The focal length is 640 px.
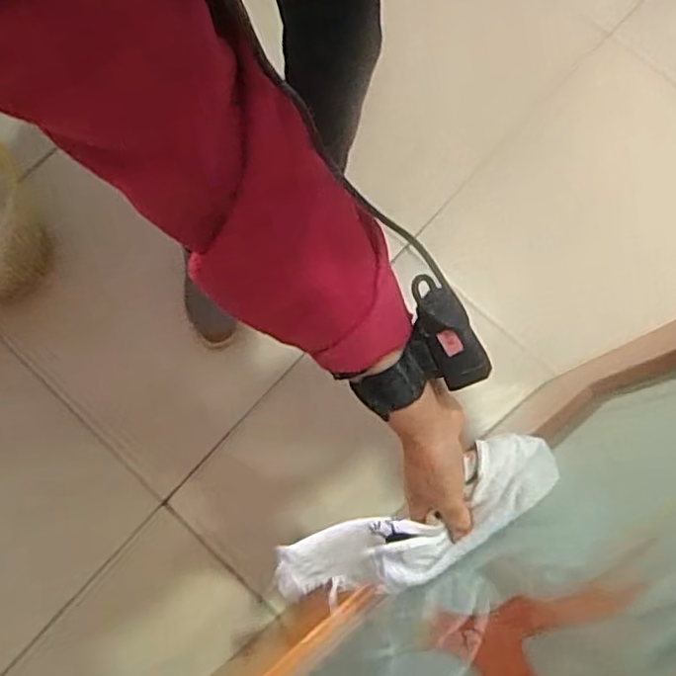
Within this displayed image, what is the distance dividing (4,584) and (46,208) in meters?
0.65

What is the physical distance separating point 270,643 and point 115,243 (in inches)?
25.51

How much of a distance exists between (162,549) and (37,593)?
9.23 inches

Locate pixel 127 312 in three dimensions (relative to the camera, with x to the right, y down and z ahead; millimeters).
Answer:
(-334, -40, 1025)

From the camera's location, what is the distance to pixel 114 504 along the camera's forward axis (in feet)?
4.41

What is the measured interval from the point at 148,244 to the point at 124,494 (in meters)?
0.61

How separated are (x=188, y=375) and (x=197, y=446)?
11.5cm

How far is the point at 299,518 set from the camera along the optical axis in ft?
3.21

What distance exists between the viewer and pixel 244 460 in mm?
1029

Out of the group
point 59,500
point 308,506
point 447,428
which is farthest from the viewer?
point 59,500

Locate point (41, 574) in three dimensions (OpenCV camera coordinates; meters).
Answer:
(-0.537, 0.428, 1.165)

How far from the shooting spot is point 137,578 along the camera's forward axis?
1.10 metres

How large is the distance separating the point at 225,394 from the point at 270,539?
0.24m

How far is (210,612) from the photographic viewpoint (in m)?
1.10

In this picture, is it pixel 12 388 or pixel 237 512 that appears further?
pixel 12 388

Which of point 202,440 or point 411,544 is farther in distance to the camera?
point 202,440

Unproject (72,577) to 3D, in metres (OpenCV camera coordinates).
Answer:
(-0.495, 0.447, 1.201)

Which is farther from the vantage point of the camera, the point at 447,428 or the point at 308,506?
the point at 308,506

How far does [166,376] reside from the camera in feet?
3.40

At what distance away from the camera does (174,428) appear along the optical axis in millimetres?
1028

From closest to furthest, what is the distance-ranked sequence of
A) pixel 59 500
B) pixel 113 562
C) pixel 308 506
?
pixel 308 506 → pixel 113 562 → pixel 59 500

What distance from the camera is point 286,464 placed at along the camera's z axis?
1.01m

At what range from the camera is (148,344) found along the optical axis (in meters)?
1.03
